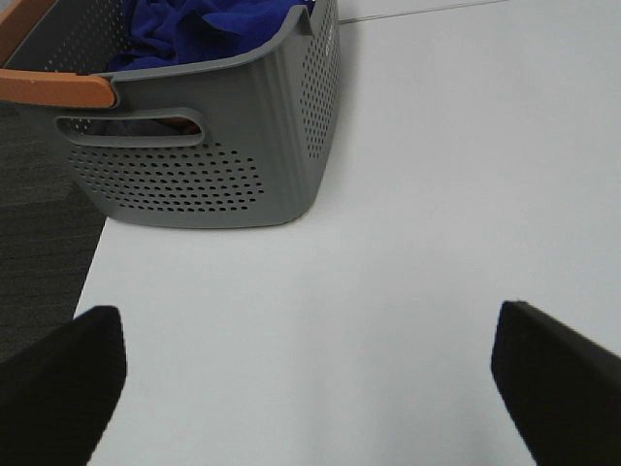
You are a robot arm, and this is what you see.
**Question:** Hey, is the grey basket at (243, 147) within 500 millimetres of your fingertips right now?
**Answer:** yes

